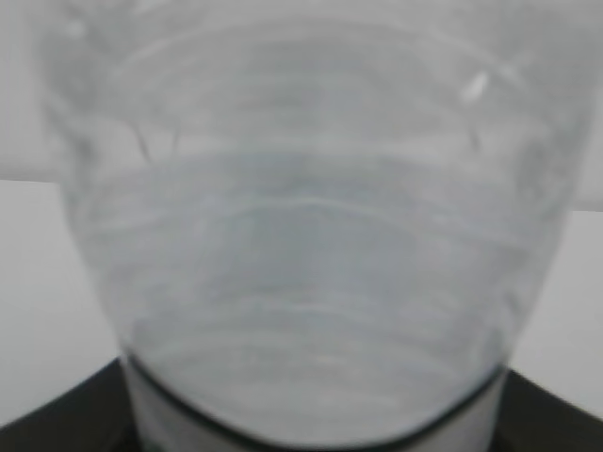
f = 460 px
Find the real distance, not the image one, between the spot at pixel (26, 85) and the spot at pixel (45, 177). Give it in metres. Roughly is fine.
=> 0.09 metres
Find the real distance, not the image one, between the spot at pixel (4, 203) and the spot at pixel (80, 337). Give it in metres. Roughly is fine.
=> 0.18 metres
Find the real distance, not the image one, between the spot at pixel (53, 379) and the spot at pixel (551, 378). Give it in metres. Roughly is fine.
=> 0.26 metres
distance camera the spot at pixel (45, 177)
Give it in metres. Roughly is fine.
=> 0.42 metres
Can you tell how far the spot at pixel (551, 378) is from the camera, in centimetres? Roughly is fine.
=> 24 centimetres
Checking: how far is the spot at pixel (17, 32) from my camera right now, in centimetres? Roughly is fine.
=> 34 centimetres
